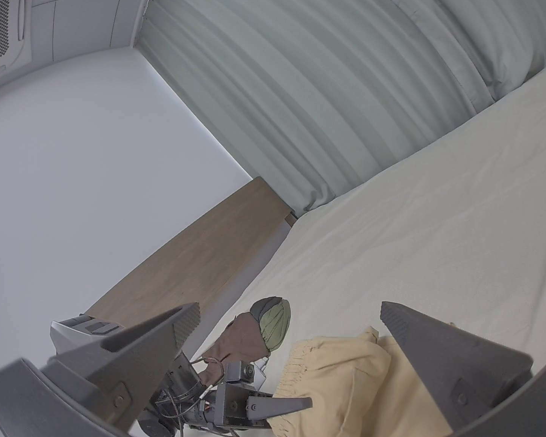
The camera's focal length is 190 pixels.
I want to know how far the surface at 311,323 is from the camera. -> 479 millimetres
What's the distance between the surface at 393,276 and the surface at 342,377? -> 297 millimetres
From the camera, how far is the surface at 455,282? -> 250 millimetres
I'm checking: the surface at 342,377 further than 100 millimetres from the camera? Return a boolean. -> true
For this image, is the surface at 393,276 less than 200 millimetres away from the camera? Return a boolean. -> false
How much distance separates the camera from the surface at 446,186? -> 451 millimetres
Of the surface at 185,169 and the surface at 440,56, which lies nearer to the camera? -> the surface at 440,56
